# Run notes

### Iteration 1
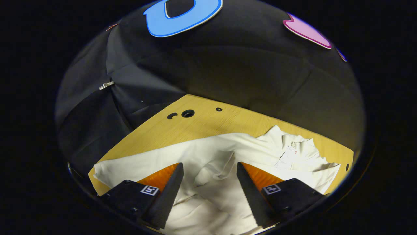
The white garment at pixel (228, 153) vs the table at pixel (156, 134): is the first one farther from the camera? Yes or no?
no

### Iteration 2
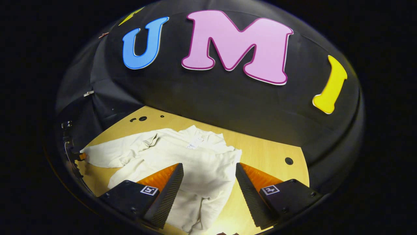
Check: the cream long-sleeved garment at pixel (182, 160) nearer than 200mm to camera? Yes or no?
no
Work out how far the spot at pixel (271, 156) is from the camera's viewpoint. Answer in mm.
about 392mm
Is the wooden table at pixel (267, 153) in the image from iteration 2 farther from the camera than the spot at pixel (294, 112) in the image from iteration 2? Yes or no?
yes
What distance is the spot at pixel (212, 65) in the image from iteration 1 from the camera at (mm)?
about 276mm
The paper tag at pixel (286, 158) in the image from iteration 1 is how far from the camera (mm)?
about 202mm
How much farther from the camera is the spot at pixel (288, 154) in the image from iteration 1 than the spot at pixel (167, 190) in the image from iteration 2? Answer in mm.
137mm
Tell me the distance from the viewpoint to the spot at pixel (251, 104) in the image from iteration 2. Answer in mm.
about 374mm
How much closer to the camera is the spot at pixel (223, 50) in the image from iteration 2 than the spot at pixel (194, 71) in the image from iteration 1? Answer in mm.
79mm
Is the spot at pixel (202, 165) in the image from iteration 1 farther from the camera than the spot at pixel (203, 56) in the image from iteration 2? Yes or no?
no
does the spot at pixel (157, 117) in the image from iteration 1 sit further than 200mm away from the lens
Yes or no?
yes
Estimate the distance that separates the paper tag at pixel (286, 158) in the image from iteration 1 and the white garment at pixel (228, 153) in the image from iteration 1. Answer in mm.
about 165mm
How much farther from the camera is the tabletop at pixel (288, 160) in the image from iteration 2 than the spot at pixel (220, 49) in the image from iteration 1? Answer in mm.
148mm
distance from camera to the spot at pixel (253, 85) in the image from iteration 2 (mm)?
about 314mm
